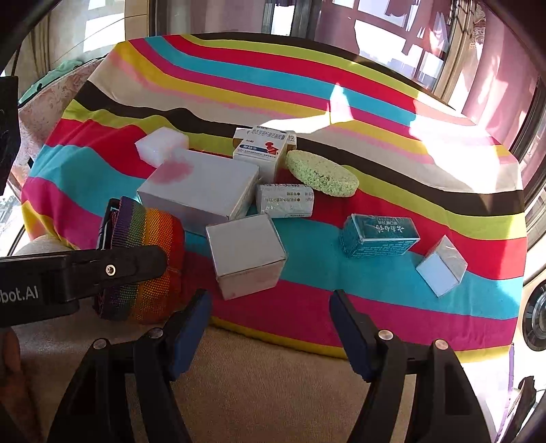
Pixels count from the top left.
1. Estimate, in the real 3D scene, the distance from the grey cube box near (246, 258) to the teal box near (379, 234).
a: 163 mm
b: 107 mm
b
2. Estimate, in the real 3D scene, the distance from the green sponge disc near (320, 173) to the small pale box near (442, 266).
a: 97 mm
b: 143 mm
b
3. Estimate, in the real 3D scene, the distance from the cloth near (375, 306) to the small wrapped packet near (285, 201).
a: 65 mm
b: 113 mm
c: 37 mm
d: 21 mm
b
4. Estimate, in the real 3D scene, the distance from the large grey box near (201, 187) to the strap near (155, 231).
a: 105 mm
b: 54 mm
b
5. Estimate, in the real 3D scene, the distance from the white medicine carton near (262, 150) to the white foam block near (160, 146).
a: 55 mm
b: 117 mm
b
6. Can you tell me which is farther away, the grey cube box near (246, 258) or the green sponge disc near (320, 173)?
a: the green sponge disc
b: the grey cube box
a
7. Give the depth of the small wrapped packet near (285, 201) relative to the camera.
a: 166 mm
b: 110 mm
a
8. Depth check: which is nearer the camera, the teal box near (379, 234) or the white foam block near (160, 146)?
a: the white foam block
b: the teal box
b
